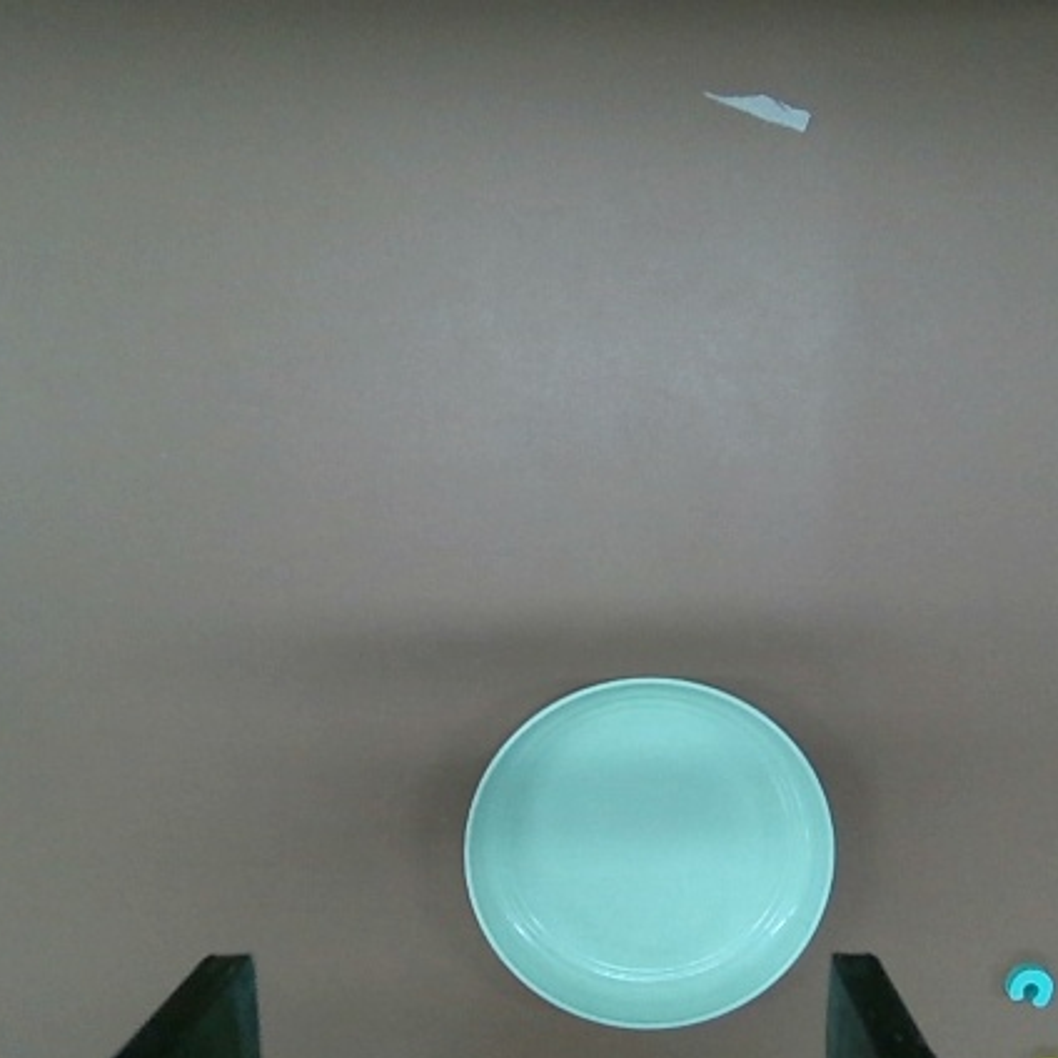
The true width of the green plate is 20 cm.
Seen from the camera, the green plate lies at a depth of 54 cm.
